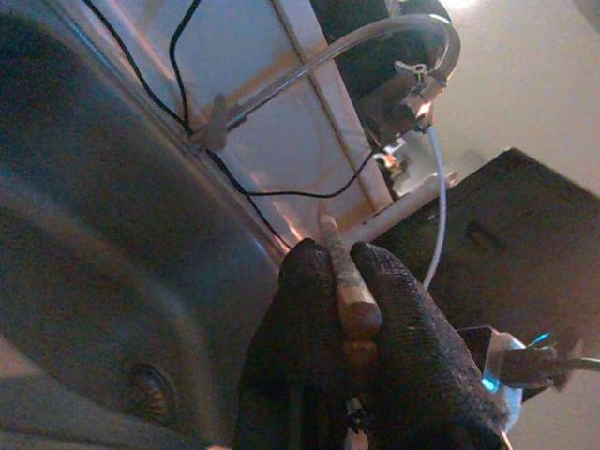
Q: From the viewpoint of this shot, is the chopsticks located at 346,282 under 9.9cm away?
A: Yes.
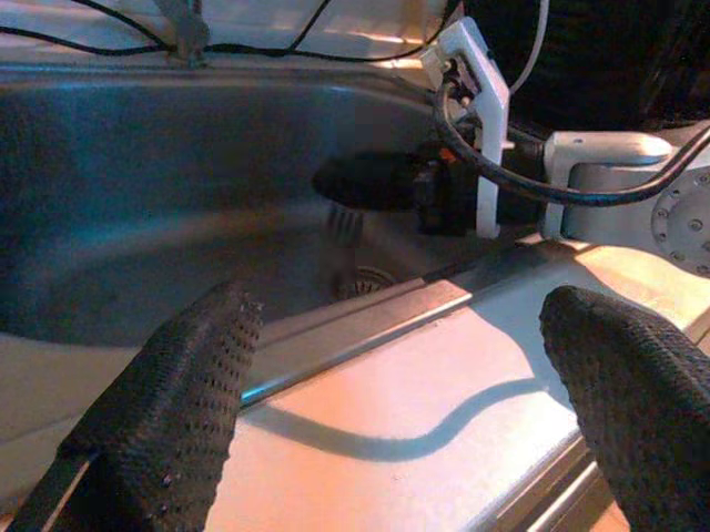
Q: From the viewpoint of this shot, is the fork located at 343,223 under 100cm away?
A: Yes.
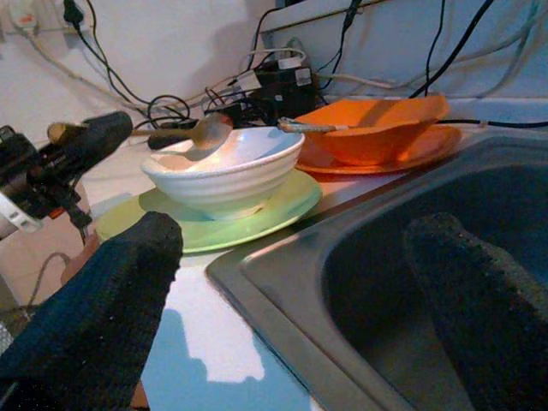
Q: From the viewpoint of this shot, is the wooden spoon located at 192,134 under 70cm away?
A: Yes.
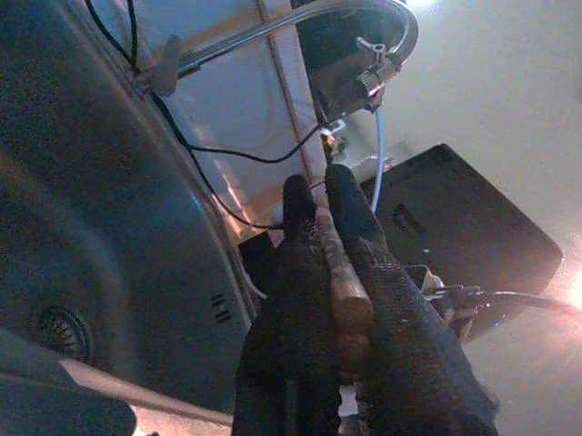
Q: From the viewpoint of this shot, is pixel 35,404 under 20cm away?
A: Yes.
